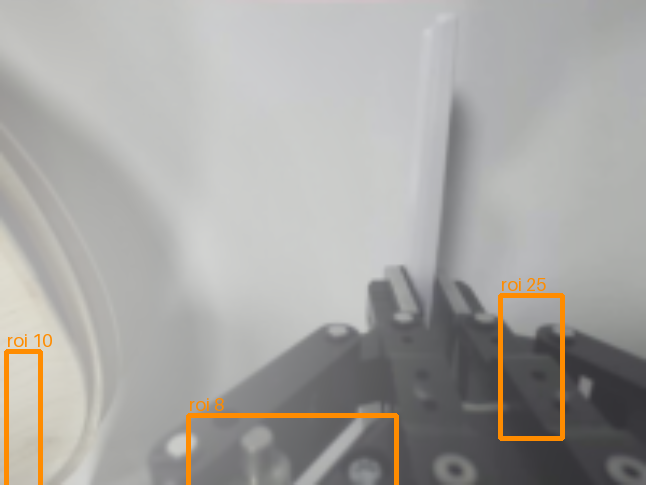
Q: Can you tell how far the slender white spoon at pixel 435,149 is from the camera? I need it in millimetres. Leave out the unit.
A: 149
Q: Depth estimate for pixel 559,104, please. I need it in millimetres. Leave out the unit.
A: 169
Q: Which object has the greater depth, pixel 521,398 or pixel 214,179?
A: pixel 214,179
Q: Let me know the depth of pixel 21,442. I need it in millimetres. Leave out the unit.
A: 200
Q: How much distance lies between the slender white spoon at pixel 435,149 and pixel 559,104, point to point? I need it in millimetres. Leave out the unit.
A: 59
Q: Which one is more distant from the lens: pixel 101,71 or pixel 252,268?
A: pixel 252,268
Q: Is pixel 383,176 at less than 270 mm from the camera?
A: Yes.
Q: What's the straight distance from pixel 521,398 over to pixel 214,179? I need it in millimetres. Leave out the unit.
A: 136
